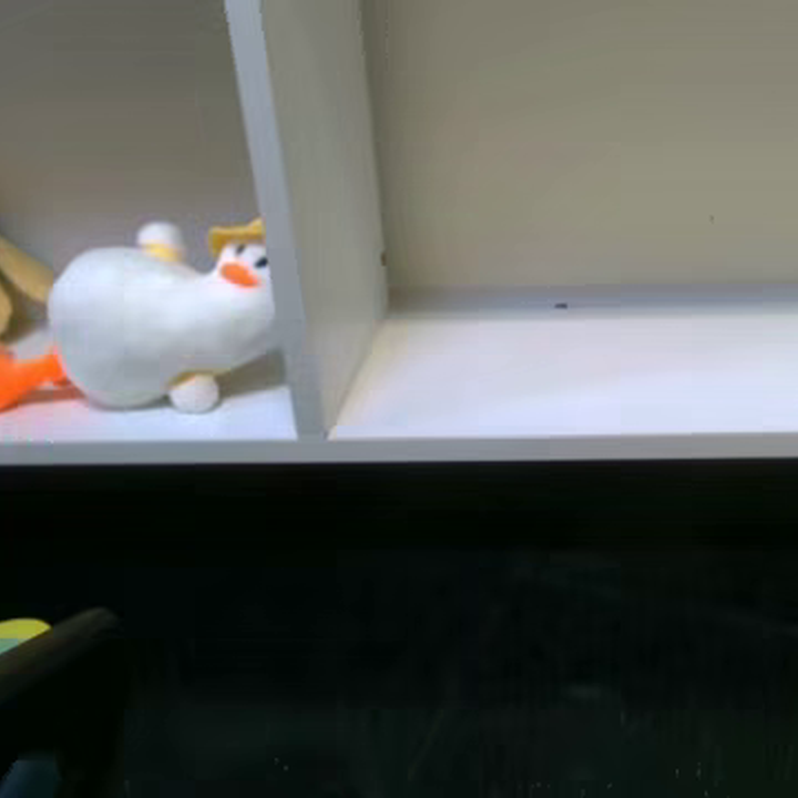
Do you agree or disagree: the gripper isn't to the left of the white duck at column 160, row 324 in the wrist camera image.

agree

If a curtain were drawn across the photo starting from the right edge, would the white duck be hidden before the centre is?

no

